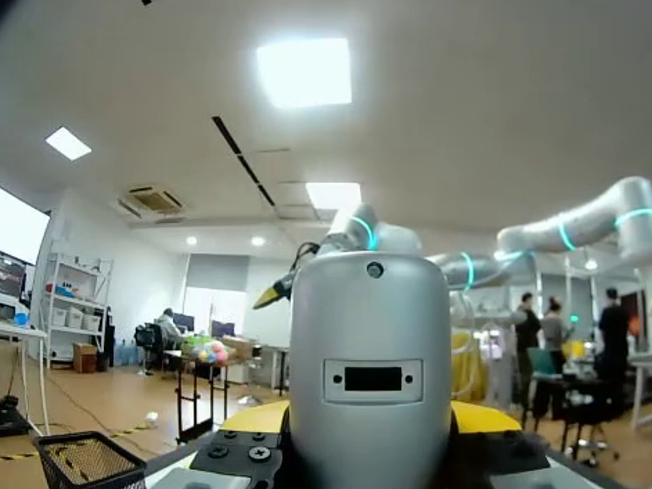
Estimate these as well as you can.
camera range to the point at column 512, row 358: 5.7 feet
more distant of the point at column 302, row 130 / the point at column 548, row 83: The point at column 302, row 130
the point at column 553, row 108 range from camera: 5.2 feet
